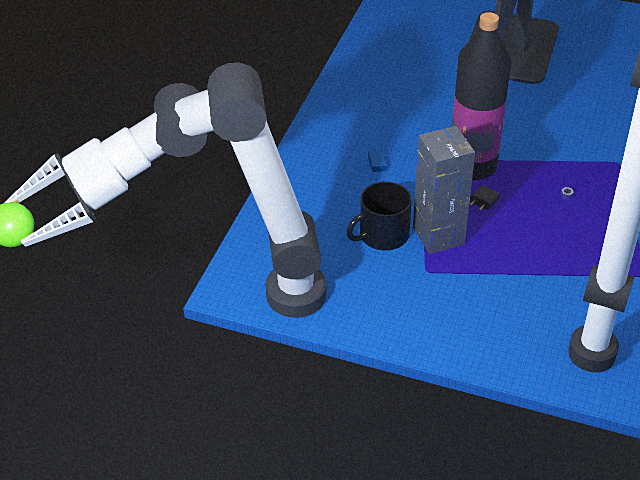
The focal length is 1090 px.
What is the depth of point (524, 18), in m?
2.144
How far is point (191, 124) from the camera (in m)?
1.518
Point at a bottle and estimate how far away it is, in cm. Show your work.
Position in the image: (482, 94)
Edges: (455, 92), (505, 99)
Span in the image = sqrt((505 - 455)^2 + (99 - 92)^2) = 50 px
True span: about 8.4 cm
Distance from the camera = focal length * true span / span in the image = 1090 * 8.4 / 50 = 183.1 cm
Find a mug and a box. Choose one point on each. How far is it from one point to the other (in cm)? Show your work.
Mug: pixel (383, 226), depth: about 178.9 cm
Box: pixel (443, 189), depth: about 172.0 cm
Offset across the image: about 10.7 cm
Depth offset = 178.9 - 172.0 = 6.9 cm
Distance = sqrt(offset across the image^2 + depth offset^2) = sqrt(10.7^2 + 6.9^2) = 12.7 cm
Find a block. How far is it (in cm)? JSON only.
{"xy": [377, 160], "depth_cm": 196.8}
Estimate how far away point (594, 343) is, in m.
1.613
